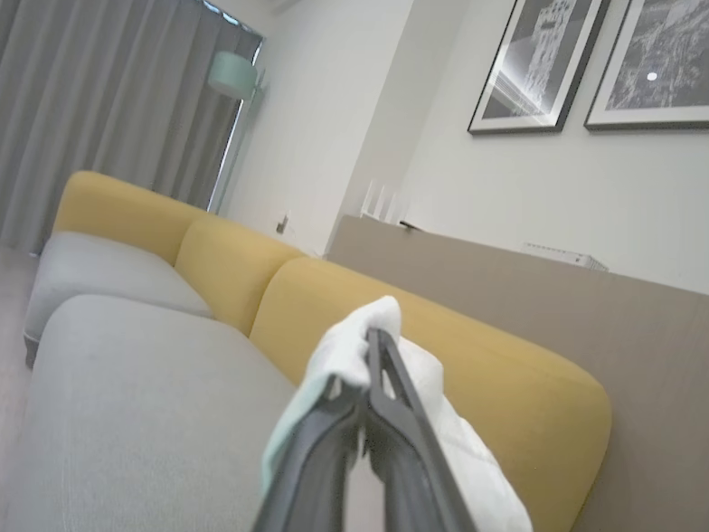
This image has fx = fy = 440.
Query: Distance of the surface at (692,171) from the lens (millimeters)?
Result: Roughly 1147 millimeters.
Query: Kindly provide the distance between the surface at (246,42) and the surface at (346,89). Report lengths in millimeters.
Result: 1716 millimeters
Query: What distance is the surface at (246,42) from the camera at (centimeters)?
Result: 347.6 centimeters, roughly.
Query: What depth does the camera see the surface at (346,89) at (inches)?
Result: Somewhere near 86.4 inches.
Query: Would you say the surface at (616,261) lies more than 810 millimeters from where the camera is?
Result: Yes
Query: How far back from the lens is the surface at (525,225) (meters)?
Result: 1.495 meters.
